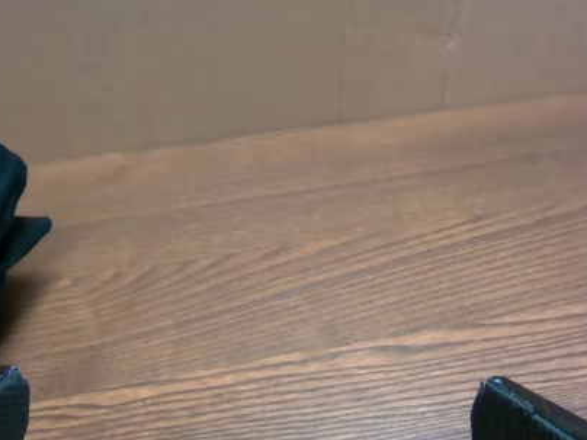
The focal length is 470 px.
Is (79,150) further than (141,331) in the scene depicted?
Yes

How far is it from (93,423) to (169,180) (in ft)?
0.997

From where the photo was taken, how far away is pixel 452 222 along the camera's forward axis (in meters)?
0.438

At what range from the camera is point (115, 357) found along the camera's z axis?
0.309m

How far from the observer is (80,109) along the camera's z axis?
21.68 inches

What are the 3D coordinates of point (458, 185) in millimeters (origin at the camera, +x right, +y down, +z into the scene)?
(166, -35, 493)

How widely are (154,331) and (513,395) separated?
284 mm

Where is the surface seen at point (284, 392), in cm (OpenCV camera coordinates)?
(-0.6, 10.6, 28.7)

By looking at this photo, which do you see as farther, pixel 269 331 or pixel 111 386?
pixel 269 331

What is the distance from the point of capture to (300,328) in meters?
0.331

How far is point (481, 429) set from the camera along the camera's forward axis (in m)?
0.096

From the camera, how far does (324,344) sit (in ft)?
1.043

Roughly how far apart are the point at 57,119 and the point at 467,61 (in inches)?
20.88

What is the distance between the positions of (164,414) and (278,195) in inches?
10.37

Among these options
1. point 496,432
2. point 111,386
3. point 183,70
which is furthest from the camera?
point 183,70

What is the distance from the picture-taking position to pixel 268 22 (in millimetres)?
555

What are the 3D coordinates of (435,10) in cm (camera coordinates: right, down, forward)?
(17.4, -25.9, 60.1)

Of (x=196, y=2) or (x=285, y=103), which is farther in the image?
(x=285, y=103)

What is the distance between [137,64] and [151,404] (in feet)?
1.334

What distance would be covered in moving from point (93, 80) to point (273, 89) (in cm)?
21.8

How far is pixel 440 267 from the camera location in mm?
384

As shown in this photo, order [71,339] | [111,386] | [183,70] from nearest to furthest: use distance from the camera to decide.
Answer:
[111,386] < [71,339] < [183,70]

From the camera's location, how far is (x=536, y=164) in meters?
0.524
